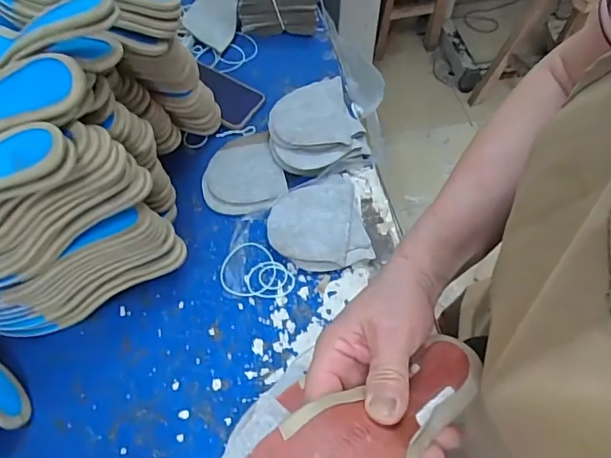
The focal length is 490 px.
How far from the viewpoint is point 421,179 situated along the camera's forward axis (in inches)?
57.33

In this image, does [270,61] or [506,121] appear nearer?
[506,121]

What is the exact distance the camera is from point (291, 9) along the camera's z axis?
2.556 ft

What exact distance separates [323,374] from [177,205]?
1.326 ft

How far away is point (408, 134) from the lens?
1528mm

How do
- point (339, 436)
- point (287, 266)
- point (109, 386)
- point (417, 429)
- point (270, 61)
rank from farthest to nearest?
point (270, 61) > point (287, 266) > point (109, 386) > point (417, 429) > point (339, 436)

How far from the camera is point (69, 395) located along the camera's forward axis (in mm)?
522

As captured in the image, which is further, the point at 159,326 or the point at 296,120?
the point at 296,120

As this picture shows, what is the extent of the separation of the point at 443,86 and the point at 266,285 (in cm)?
133.2

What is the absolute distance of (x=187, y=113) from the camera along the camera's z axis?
0.643 meters

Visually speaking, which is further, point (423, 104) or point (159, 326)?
point (423, 104)

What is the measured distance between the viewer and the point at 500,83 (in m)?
1.612

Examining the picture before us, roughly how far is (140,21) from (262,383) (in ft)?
1.288

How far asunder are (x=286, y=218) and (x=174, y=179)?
5.84 inches

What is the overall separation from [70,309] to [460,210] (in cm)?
42.8

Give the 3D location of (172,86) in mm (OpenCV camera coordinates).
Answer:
(-159, -170, 597)

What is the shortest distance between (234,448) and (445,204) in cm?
20.7

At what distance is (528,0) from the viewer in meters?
1.834

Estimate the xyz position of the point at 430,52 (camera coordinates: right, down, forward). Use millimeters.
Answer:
(447, -634, 1756)

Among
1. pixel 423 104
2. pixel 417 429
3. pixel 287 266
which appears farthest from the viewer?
pixel 423 104

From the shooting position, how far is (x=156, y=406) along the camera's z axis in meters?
0.520

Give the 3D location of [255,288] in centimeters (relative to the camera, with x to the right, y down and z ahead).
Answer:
(-5.9, 7.1, 59.0)

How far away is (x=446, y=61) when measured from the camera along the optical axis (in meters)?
1.713
